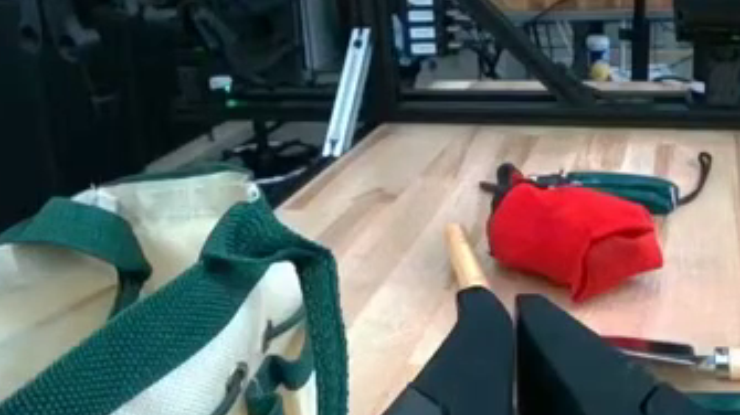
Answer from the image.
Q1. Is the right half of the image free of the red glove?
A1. no

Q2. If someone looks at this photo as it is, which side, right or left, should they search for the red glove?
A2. right

